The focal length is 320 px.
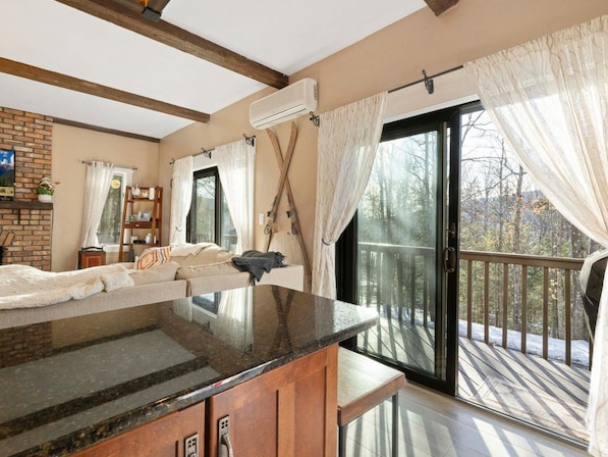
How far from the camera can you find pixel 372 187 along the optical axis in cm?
280

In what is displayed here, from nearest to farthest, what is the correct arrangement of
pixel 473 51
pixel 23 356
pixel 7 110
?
pixel 23 356
pixel 473 51
pixel 7 110

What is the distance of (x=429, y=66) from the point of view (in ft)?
7.33

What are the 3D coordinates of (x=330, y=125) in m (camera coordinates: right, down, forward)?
(0.23, -0.89, 2.79)

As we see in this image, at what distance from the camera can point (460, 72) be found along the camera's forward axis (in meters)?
2.05

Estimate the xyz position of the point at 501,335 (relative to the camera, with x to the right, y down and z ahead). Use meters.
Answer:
(2.00, 1.07, 3.21)

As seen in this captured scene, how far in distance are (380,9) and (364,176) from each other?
3.97 feet

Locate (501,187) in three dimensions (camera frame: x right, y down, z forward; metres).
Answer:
(1.89, -0.39, 3.03)

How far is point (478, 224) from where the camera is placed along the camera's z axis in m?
3.23

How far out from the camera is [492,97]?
1853mm

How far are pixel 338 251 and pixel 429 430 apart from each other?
1532 millimetres

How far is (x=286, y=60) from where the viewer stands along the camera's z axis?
10.2 feet

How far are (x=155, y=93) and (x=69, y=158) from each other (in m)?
2.25

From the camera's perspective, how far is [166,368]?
642 millimetres

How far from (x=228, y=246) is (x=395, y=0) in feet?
11.0

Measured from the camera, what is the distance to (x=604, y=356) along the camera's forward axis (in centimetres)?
149

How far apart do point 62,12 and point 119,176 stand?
11.7 feet

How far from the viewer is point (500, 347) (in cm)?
315

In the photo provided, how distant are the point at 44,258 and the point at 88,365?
5262mm

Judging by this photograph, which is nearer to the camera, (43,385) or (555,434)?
(43,385)

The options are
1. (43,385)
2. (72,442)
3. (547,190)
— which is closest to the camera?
(72,442)

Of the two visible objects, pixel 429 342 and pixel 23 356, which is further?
pixel 429 342

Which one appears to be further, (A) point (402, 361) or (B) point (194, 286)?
(A) point (402, 361)
